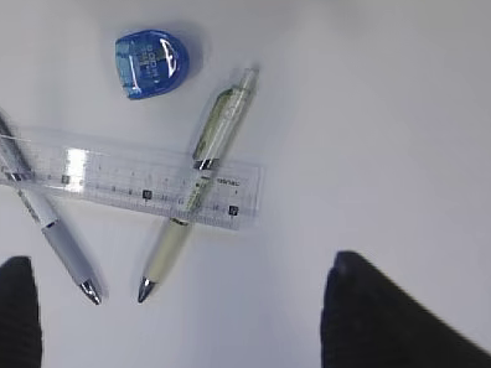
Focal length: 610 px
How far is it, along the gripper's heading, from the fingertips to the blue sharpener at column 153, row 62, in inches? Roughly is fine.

9 inches.

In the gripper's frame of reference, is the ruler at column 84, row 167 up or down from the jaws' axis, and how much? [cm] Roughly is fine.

Go 9 centimeters down.

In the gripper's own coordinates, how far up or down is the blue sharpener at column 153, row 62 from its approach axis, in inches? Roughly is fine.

Down by 1 inch.

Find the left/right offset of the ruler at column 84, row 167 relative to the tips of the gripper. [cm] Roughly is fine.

Left by 5 centimeters.

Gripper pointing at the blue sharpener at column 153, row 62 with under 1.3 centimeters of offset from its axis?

No.

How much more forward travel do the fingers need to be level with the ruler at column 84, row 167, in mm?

229 millimeters.

